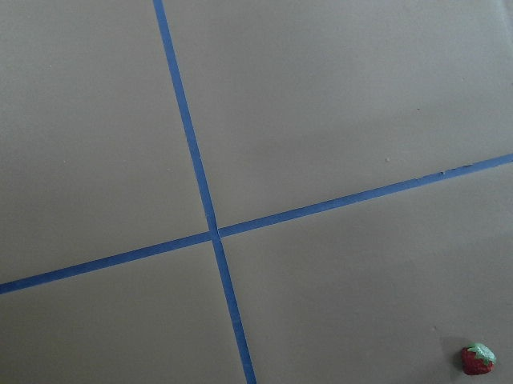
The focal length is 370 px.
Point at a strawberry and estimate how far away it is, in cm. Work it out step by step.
Pixel: (478, 359)
Edge pixels: (463, 361), (494, 356)
Size in the image = √((494 - 463)² + (361 - 356)²) = 31 px
True size ≈ 3.1 cm
Depth = focal length · true size / size in the image = 370 · 3.1 / 31 = 37.0 cm
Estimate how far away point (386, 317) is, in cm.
40.4
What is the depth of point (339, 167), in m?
0.417
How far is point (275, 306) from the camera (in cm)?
39.6
